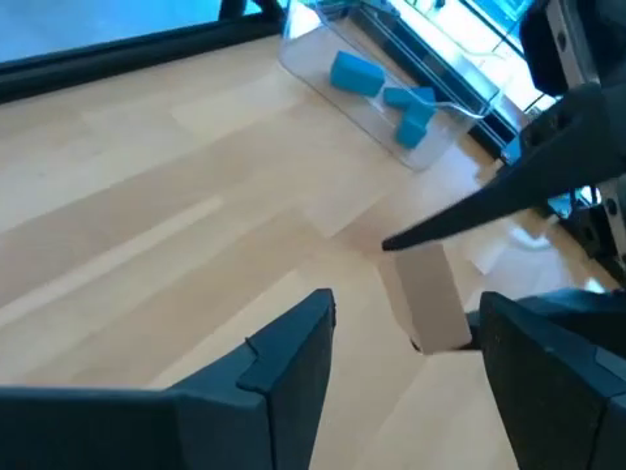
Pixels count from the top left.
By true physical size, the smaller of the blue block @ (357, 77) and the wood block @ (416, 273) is the wood block.
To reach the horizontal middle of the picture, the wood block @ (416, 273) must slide left.
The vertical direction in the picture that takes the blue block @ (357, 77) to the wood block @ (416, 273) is down.
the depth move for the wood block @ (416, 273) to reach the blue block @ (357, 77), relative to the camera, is farther
